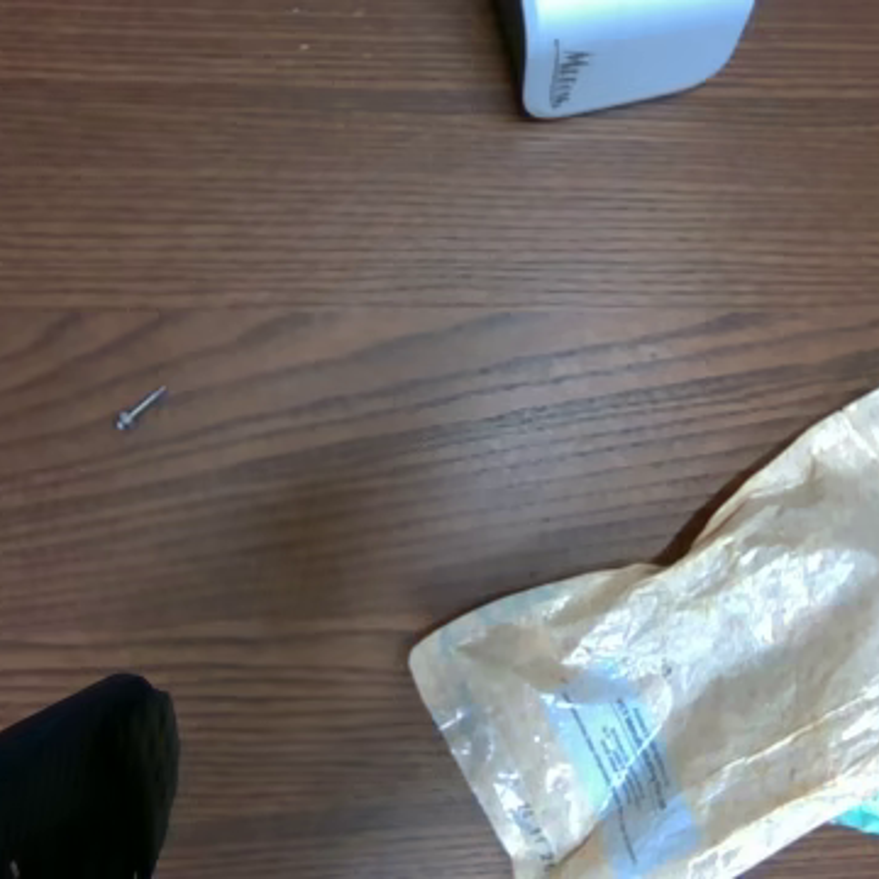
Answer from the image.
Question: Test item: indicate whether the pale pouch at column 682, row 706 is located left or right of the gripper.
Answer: right

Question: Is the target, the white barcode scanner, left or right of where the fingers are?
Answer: right

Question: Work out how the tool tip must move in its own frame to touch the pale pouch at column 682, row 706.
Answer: right 4.9 centimeters, down 14.5 centimeters, forward 14.9 centimeters

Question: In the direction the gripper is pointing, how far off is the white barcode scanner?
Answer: 25.4 centimeters

